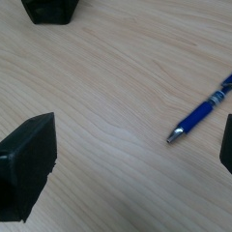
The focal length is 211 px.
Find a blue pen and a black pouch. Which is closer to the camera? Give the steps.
Blue pen: at (215, 99), depth ~ 19.1 cm
Black pouch: at (50, 10), depth ~ 28.4 cm
Depths: 19.1 < 28.4
Closer: blue pen
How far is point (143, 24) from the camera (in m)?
0.293
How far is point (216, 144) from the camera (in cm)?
17.5
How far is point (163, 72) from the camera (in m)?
0.231
